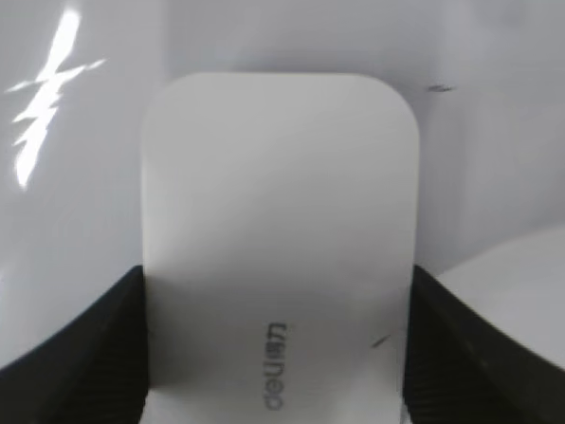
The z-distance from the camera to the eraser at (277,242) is 10.2 centimetres.
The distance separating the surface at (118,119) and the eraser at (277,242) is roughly 6.3 centimetres.
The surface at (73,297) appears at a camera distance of 15.0 centimetres.
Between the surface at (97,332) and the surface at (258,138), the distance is 4.9 centimetres.
